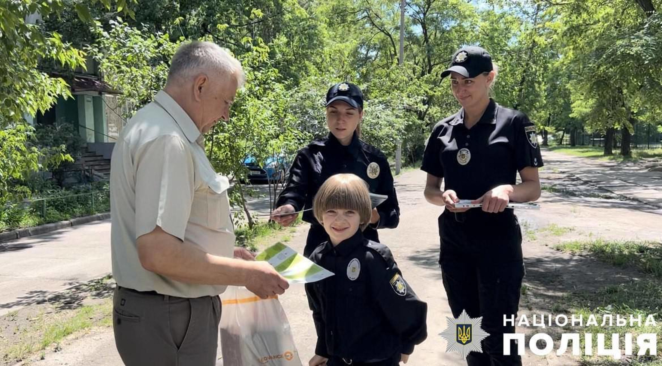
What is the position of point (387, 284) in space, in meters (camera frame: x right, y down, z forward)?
(0.27, 0.49, 2.38)

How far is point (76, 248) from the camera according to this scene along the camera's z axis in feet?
31.7

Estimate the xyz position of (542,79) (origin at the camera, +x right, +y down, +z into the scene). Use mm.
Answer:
(12255, -6002, 28594)

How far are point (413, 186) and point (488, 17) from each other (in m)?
15.3

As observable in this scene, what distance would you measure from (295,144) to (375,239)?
264 inches

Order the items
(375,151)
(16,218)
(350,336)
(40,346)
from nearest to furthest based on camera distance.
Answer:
(350,336) < (375,151) < (40,346) < (16,218)

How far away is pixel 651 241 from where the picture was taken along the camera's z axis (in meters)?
8.11

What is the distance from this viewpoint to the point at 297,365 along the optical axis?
2.38m

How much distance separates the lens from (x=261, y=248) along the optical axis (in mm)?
8758

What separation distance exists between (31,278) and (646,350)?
7.81 metres

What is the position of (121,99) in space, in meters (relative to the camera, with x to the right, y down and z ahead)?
(-3.24, -1.29, 7.61)

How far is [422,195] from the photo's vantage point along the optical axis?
621 inches

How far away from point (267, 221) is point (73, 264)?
4.40 m

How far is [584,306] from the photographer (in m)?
5.14

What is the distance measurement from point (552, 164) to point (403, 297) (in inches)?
1246

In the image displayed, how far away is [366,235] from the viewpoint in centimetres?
298

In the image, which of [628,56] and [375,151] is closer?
[375,151]

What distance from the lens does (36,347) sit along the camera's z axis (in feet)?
15.1

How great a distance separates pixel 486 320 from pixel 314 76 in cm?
1118

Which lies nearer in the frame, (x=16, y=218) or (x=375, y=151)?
(x=375, y=151)

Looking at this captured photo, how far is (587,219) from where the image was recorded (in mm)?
10672

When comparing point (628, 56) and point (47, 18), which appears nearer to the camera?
point (47, 18)

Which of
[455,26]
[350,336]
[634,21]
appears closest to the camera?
[350,336]
